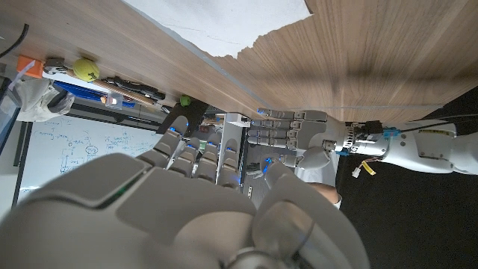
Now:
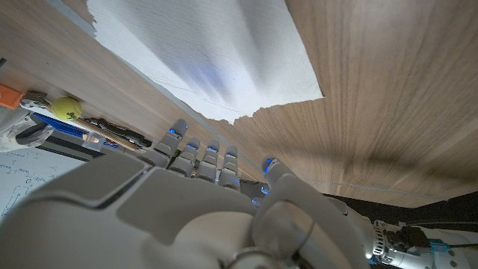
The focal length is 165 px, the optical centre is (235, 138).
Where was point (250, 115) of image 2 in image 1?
[251, 45]
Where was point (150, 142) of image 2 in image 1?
[163, 94]
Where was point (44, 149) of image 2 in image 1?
[72, 115]
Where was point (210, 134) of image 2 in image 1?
[218, 74]
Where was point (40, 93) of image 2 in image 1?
[58, 59]
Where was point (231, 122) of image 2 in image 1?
[235, 57]
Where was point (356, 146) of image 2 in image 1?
[349, 62]
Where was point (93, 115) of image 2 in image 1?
[109, 74]
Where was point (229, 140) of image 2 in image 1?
[236, 77]
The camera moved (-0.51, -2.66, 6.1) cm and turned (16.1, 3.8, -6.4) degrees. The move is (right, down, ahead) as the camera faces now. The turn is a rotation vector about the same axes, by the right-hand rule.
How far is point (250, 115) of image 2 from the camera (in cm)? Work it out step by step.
Match in image 1: (251, 45)
Lens distortion: small, but non-square pixels can throw off triangulation
Depth by eye: about 25.9 cm
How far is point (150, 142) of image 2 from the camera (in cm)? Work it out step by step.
Match in image 1: (163, 94)
Lens distortion: small
Without the rotation = (163, 94) rotated by (-16.1, -3.8, 6.4) degrees = (156, 133)
Shift in y = 133 - 142 = -9 px, too small to triangulate
Depth by eye: about 75.6 cm
